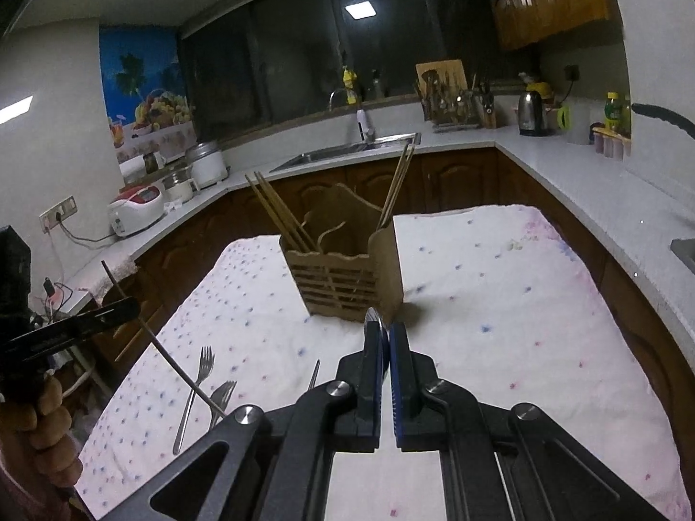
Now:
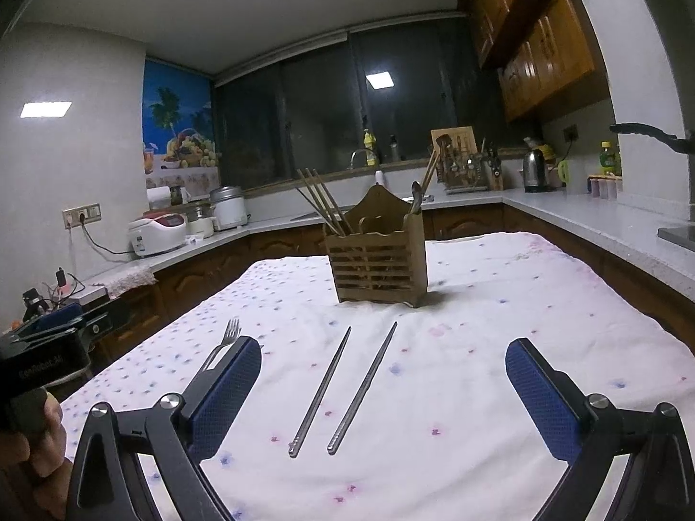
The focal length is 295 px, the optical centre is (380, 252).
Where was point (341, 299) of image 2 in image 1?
[310, 313]
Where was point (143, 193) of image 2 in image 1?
[116, 170]
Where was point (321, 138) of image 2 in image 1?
[298, 77]
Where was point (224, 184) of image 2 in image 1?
[199, 140]
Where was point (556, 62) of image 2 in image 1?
[560, 1]
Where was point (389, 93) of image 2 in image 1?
[370, 23]
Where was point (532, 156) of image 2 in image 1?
[528, 97]
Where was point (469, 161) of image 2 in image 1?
[458, 98]
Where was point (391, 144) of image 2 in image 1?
[373, 79]
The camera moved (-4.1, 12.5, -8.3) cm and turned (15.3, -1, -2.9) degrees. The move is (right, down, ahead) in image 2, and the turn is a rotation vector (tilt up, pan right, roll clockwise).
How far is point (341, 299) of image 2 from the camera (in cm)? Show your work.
In image 1: (310, 313)
Lens distortion: small
Without the rotation = (310, 313) rotated by (-15.3, 1, 2.9) degrees = (304, 398)
Parallax in y = 398 - 299 = 99 px
Pixels from centre = 398 - 252 = 146 px
Depth = (focal length * move down - pixels from centre * move ahead) / parallax = (295 * 12.5 - 146 * (-8.3)) / 99 = (3687.5 - (-1211.8)) / 99 = 4899.3 / 99 = 49.5 cm
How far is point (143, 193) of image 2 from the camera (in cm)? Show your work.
In image 1: (116, 170)
Lens distortion: too large to triangulate
Depth by eye ≈ 135.6 cm
